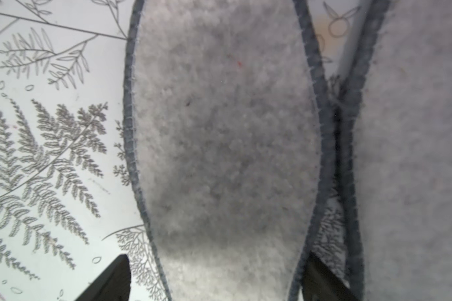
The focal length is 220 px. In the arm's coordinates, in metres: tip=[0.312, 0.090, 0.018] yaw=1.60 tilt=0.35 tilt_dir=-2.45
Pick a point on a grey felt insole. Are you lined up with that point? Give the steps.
Grey felt insole: pixel (224, 128)
Going straight down, the gripper lands at: (215, 263)
Gap right in the image ≈ 0.004 m
Gap up in the image ≈ 0.055 m
Image right, in the arm's axes = (cos(yaw), sin(yaw)) = (cos(1.60), sin(1.60)) = (-0.029, 1.000)
Image up, in the arm's axes = (-sin(yaw), cos(yaw)) = (-1.000, -0.029)
Move = gap right × image right + gap up × image up = 0.004 × (-0.029, 1.000) + 0.055 × (-1.000, -0.029) = (-0.055, 0.002) m
Target = tip + move = (0.312, 0.090) + (-0.055, 0.002) = (0.257, 0.092) m
Length of the move = √((-0.055)² + 0.002²) = 0.055 m
Lined up (within 0.02 m)? 0.055 ≥ 0.02, so no
